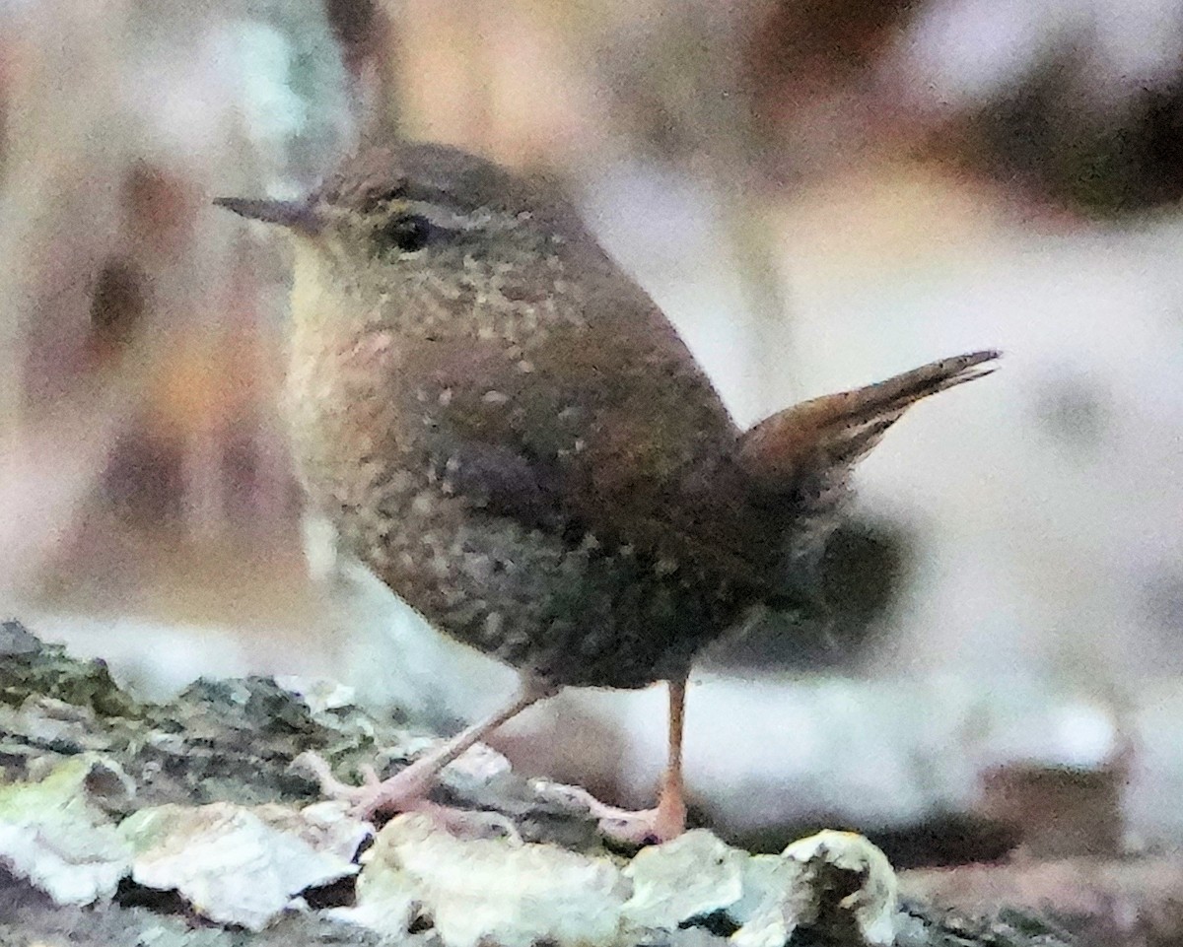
1. Distance of the small brown bird at (543, 439) from the lens? Answer in a sentence.
The distance between the lens and the small brown bird at (543, 439) is 20.3 centimeters.
